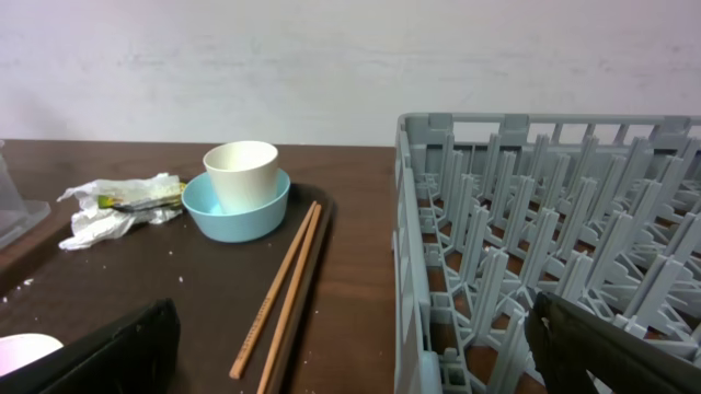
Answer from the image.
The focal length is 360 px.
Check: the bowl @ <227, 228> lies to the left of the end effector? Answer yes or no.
Yes.

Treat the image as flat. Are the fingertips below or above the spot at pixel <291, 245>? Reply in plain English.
The fingertips appear below the spot at pixel <291, 245> in the image.

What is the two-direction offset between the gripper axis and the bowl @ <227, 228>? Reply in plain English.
It's 0.125 m to the left and 0.111 m down.

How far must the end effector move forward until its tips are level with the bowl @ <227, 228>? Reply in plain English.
The bowl @ <227, 228>: 0.246 m.

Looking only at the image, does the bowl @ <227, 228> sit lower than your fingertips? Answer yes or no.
No.

